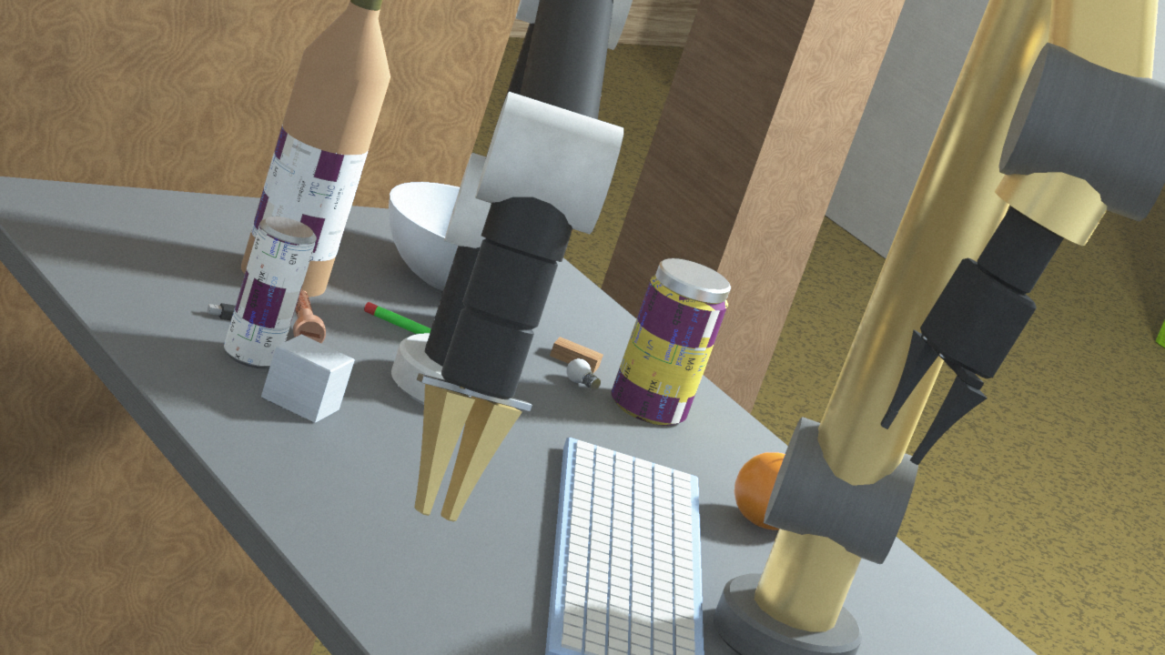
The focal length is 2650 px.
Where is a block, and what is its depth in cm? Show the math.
Position in the image: (307, 378)
Opposite edges: (271, 361), (343, 395)
Span in the image = sqrt((343 - 271)^2 + (395 - 361)^2) = 80 px
Real span ≈ 7.2 cm
Depth = focal length * real span / span in the image = 2650 * 7.2 / 80 = 238.5 cm
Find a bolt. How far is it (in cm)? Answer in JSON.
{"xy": [308, 320], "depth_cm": 250.4}
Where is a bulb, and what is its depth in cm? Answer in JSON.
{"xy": [582, 374], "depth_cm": 263.7}
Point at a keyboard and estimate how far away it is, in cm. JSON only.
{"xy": [624, 558], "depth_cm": 226.9}
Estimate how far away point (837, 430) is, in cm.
214.4
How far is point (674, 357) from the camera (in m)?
2.586
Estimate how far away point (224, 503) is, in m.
2.189
